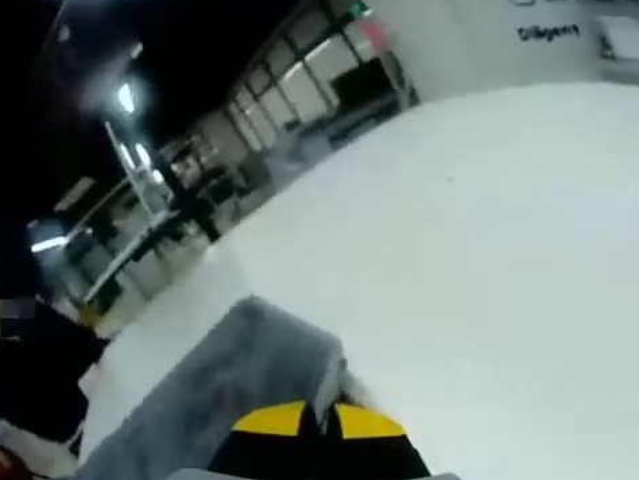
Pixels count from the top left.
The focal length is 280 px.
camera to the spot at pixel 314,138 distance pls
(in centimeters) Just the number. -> 211.3
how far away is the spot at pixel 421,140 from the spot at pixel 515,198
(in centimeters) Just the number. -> 32.2
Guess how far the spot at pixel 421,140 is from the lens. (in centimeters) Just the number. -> 49.2
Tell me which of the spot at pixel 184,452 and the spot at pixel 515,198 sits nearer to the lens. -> spot at pixel 184,452
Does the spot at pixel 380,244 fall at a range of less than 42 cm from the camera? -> Yes
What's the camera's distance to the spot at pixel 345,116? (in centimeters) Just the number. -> 214.0
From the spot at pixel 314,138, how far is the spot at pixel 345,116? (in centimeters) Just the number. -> 32.0
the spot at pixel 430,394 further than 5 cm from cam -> Yes
